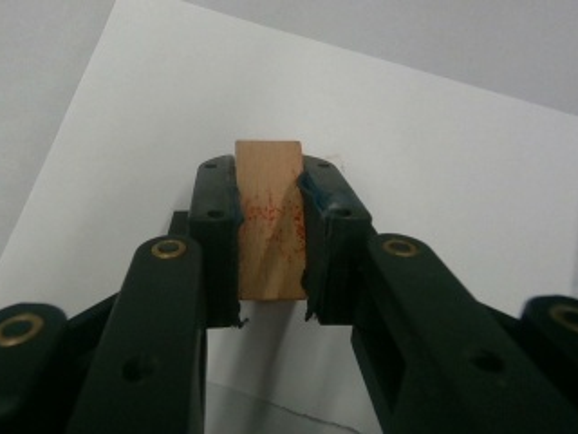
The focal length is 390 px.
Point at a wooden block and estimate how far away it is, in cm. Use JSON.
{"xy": [268, 160], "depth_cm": 9.7}
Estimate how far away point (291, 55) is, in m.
0.119
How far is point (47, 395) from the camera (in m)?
0.056
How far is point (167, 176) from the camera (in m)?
0.111
